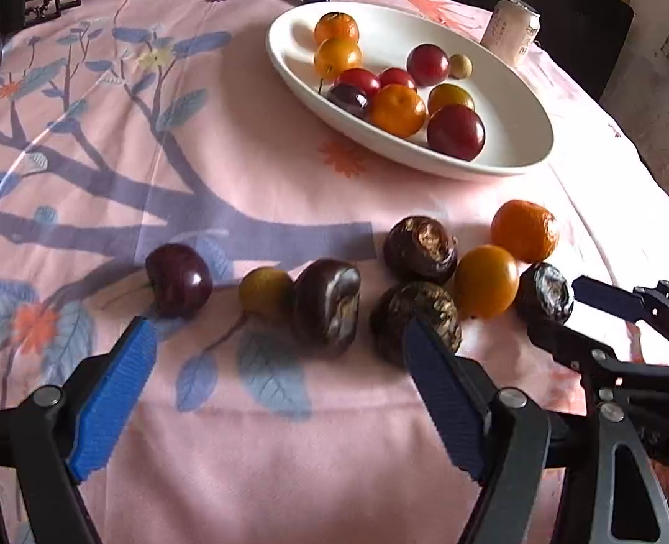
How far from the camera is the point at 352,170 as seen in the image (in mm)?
228

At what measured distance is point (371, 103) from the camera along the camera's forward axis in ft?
0.768

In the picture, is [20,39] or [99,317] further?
[20,39]

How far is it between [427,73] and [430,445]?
0.276 m

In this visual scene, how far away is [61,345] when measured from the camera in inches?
5.20

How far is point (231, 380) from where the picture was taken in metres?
0.150

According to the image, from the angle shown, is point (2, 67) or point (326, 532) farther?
point (2, 67)

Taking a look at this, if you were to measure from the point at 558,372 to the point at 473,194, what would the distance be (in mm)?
130

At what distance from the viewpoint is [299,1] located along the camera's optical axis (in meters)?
0.379

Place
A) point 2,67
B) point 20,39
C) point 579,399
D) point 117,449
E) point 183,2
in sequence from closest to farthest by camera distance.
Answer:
point 117,449 < point 579,399 < point 2,67 < point 20,39 < point 183,2

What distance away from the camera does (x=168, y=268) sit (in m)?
0.141

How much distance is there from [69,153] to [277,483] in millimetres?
215

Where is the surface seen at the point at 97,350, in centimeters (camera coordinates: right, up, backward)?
(-9.8, -3.6, -13.7)

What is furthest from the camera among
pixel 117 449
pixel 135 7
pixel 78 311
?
pixel 135 7

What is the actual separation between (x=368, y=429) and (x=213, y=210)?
131 mm

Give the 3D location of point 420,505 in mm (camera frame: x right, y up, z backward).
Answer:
(40, -100, -140)

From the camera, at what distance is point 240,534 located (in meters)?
0.118

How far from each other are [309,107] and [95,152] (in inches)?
5.41

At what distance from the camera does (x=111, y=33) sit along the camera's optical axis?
0.838ft

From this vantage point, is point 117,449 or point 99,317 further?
point 99,317

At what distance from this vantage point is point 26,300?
0.136 meters

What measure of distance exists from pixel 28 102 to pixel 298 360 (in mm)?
270

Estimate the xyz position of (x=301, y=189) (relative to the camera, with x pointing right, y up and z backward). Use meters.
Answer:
(-0.018, 0.046, -0.210)
